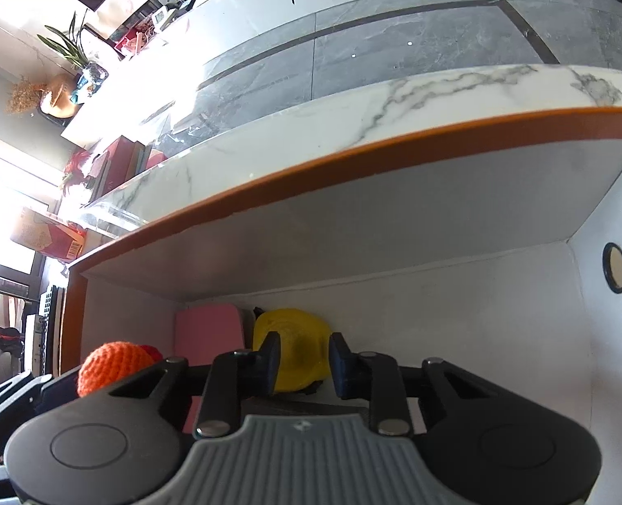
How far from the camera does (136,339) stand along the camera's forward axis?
19.3 cm

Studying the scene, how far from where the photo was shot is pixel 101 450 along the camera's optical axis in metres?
0.04

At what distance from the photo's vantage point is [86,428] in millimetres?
44

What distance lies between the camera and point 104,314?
17.5cm

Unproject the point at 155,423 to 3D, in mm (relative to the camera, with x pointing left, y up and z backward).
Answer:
(34, -37, -52)

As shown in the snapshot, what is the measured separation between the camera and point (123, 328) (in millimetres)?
186

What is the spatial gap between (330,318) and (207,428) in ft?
0.42

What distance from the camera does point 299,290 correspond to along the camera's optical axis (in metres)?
0.20

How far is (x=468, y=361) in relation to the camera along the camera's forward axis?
139mm

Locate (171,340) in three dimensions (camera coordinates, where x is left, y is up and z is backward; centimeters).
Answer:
(11.1, -6.8, -21.6)

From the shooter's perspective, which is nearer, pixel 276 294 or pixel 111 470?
pixel 111 470

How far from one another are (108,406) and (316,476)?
2.00 inches

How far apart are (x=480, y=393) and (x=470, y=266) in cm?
11.1

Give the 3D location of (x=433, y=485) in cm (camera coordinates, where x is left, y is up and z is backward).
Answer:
(-2.1, -3.9, -3.7)

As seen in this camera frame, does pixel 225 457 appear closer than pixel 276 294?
Yes

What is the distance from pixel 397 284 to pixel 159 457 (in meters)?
0.15

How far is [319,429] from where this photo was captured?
0.06 metres

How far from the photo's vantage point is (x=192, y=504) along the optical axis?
0.03 meters

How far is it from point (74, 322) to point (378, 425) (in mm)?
198
